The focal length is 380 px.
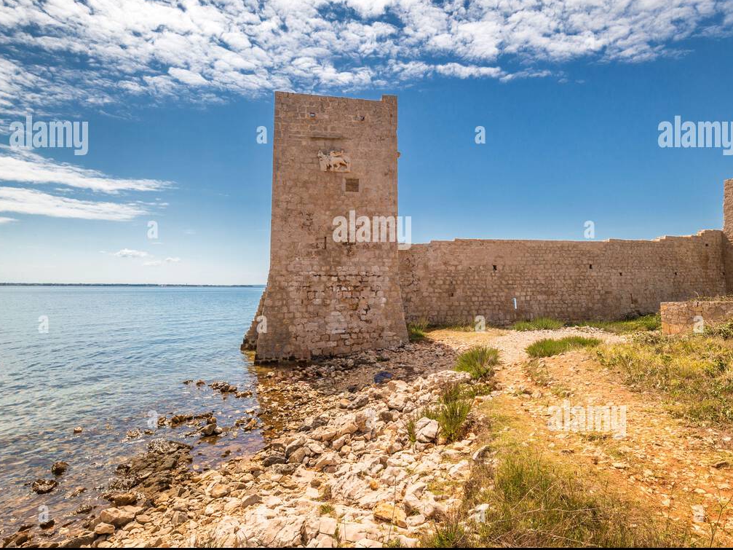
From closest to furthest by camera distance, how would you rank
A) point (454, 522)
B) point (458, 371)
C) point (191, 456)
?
point (454, 522), point (191, 456), point (458, 371)

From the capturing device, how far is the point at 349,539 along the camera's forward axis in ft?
10.1

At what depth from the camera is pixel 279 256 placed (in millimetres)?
11614

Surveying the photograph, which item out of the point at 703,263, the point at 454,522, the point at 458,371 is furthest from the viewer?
the point at 703,263

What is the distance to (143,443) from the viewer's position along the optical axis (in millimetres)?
7089

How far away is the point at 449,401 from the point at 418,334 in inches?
301

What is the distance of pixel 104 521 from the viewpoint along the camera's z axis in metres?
4.77

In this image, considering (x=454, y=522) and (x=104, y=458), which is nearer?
(x=454, y=522)

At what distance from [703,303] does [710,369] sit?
3.74 m

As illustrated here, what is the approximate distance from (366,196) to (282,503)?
9535 millimetres

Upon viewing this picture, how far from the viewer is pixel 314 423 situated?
7.28 meters

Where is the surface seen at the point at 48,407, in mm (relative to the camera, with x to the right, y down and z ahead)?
(-7618, 3147, 9278)

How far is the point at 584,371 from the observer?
704 centimetres

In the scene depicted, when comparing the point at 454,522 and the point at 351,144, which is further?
the point at 351,144

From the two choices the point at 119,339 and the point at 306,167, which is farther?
the point at 119,339

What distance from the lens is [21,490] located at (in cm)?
573

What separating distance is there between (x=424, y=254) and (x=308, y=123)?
22.6ft

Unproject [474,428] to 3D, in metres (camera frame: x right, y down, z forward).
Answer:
(1.48, 2.07, 5.19)

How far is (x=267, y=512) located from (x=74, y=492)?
384cm

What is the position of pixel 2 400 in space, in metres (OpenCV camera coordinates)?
(-9.35, 3.19, 9.96)

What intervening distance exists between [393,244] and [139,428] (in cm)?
829

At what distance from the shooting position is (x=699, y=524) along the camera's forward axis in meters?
2.96

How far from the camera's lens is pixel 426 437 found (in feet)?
16.9
